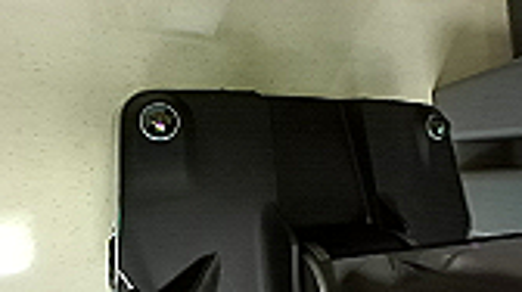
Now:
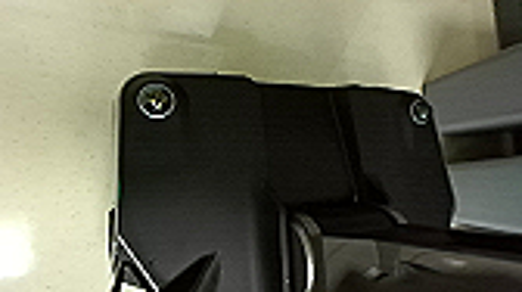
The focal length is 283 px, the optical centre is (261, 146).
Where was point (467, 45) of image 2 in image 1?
[479, 47]
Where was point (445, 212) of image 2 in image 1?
[461, 233]
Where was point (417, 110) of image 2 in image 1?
[434, 125]
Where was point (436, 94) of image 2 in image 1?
[448, 101]
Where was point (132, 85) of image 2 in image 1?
[133, 104]
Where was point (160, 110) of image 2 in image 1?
[163, 132]
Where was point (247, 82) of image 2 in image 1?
[256, 97]
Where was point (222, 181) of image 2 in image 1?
[229, 207]
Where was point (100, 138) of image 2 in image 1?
[100, 149]
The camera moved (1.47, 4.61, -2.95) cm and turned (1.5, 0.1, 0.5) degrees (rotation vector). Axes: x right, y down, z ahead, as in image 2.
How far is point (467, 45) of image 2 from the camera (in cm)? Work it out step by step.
Match in image 1: (479, 47)
Lens distortion: small
With the camera's turn undone = (479, 47) rotated by (-1.5, -0.1, -0.5) degrees = (475, 53)
Shift in x = 475 - 467 = 8 px, too small to triangulate
Depth ≈ 118.0 cm
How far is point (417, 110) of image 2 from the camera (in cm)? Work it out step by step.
Match in image 1: (434, 125)
Lens distortion: small
With the camera's turn undone = (434, 125) rotated by (-1.5, -0.1, -0.5) degrees = (433, 131)
Shift in y = 131 - 110 = 21 px
Pixels from centre = 131 - 146 = -15 px
Depth = (focal length × move down - pixels from centre × move ahead) / shift = (283 × 4.61 - (-15) × (-2.95)) / 21 = (1304.63 - 44.25) / 21 = 1260.38 / 21 = 60.0 cm
